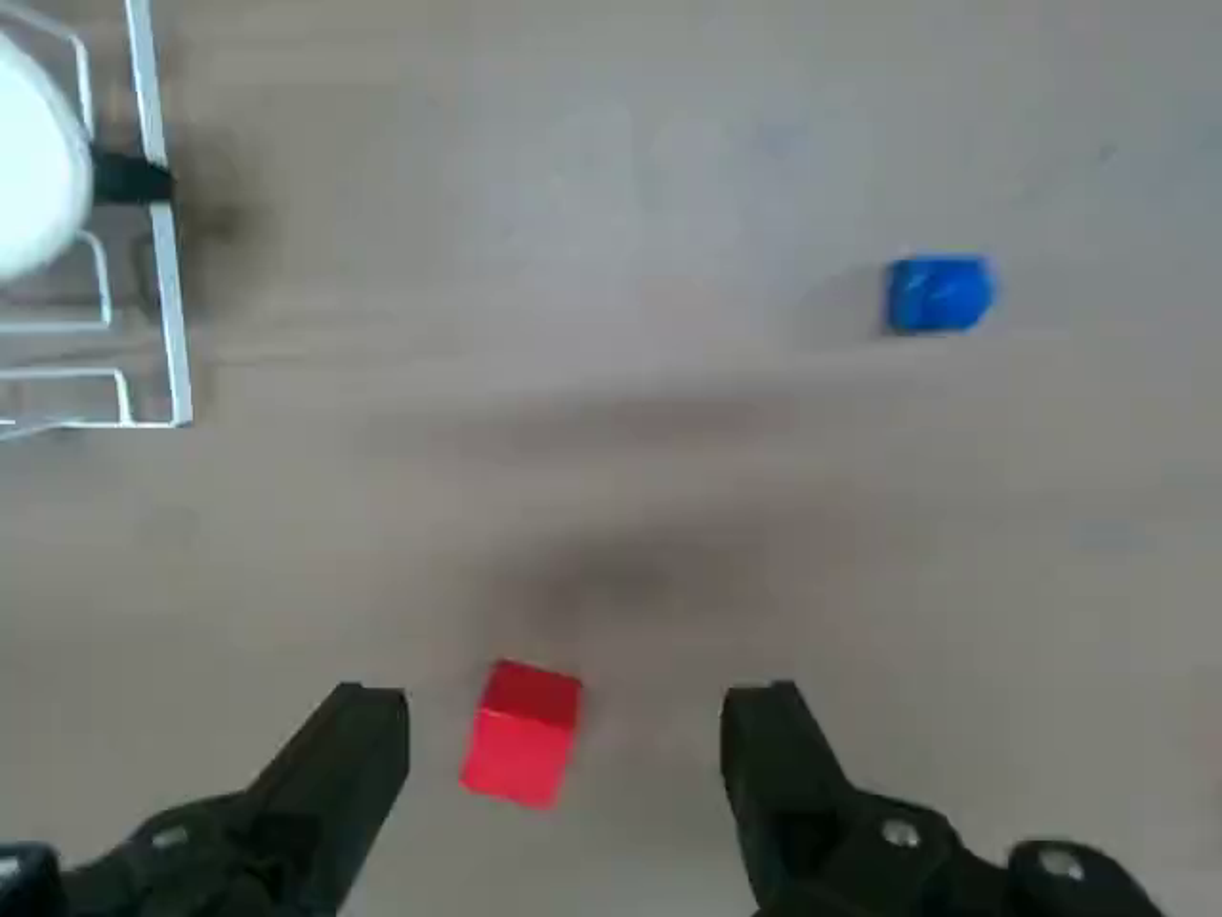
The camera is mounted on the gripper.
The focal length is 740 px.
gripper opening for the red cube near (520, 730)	5.1 centimeters
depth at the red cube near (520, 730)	36.2 centimeters
